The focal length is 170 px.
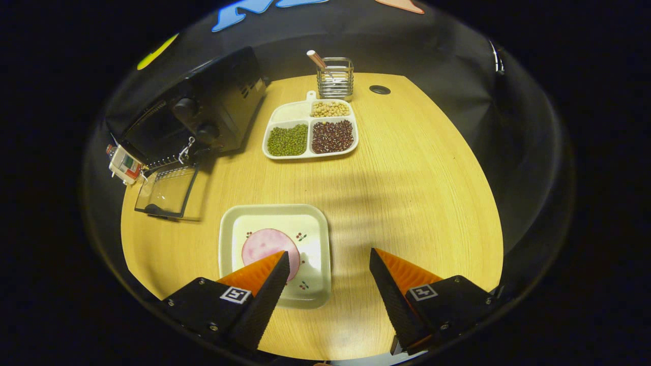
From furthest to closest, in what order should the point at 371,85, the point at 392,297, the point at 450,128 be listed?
1. the point at 371,85
2. the point at 450,128
3. the point at 392,297

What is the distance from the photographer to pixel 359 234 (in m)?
0.188

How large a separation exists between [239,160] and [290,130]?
10.9 cm

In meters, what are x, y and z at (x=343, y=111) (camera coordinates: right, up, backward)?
(0.031, 0.157, -0.268)

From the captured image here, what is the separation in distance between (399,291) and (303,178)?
195mm

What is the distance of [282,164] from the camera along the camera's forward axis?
0.244m

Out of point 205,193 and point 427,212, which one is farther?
point 205,193

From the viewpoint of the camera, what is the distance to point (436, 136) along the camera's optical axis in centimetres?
24.9

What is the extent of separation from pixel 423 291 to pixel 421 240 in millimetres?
133

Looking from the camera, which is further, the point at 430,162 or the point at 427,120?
the point at 427,120

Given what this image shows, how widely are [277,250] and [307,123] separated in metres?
0.231

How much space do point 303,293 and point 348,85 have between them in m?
0.396

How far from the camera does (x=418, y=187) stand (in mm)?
208

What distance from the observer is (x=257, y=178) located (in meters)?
0.238

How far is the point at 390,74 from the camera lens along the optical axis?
37.6 cm

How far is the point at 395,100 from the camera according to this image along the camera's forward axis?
1.001ft

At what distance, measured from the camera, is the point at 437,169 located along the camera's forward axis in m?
0.218

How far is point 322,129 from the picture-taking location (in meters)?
0.252

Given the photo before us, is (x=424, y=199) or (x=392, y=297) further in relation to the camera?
(x=424, y=199)

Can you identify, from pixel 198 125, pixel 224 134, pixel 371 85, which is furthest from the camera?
pixel 371 85

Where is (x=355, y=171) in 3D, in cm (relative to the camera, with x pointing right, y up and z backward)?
(4.1, 2.5, -22.8)

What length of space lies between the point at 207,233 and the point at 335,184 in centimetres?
22.5

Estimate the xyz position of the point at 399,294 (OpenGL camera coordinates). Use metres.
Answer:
(0.044, -0.073, -0.069)
